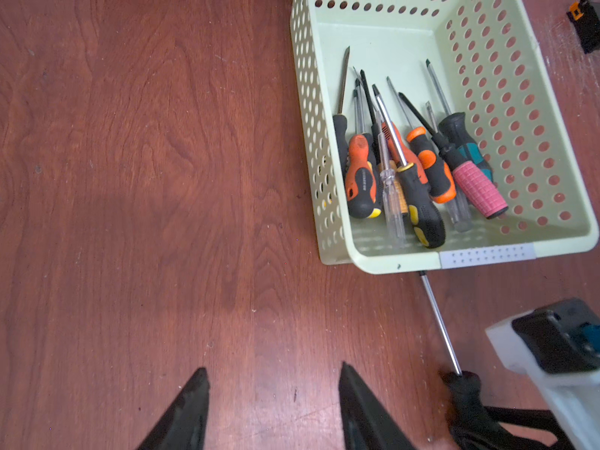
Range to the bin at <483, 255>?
Roughly 18.7cm
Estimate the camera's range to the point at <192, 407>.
Roughly 6.9cm
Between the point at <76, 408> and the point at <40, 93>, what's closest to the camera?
The point at <76, 408>
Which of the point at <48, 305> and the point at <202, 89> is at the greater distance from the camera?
The point at <202, 89>
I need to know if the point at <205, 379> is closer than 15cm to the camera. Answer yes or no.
Yes
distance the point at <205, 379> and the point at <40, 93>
Roughly 29.9cm
